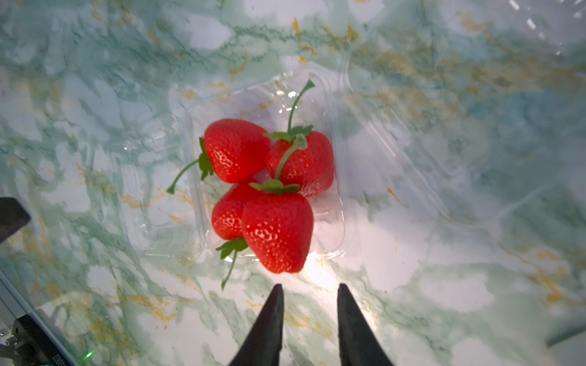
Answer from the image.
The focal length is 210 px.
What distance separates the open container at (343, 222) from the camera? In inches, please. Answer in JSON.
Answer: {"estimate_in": 5.5}
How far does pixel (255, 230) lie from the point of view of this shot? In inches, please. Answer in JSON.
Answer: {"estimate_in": 4.0}
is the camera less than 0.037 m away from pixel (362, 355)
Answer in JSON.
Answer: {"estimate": false}
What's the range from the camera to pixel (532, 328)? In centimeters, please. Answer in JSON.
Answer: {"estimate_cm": 11.8}
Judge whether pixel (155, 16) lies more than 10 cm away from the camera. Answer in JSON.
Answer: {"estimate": true}
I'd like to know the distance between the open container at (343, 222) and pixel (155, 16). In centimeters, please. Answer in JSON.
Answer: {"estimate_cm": 21.2}
